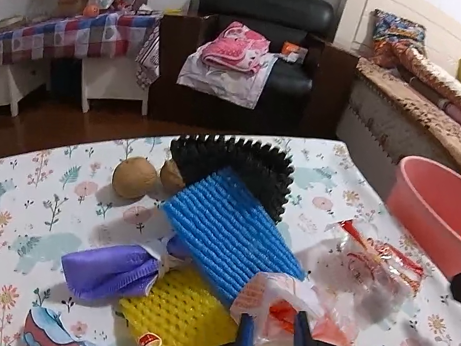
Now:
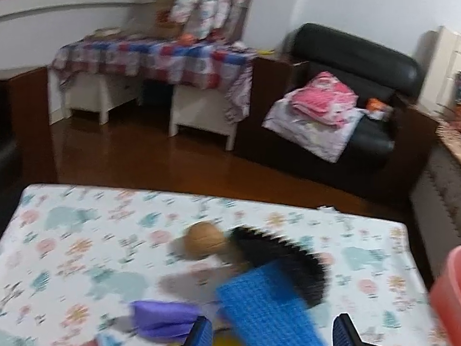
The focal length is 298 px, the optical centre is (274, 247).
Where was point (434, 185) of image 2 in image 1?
[359, 118]
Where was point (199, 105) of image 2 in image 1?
[109, 75]
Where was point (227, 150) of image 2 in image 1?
[142, 115]
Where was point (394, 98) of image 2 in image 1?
[308, 39]
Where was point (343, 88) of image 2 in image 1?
[255, 36]
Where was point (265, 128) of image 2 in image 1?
[179, 85]
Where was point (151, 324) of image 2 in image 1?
[90, 281]
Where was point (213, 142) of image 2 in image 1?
[127, 110]
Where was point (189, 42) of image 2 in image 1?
[93, 13]
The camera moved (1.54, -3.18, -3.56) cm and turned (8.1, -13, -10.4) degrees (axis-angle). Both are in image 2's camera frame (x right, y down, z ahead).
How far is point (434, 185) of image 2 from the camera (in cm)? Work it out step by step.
In image 1: (359, 118)
Lens distortion: too large to triangulate
Depth by eye ~ 116.4 cm
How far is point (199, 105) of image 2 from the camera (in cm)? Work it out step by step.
In image 1: (109, 75)
Lens distortion: too large to triangulate
Depth by eye ~ 140.1 cm
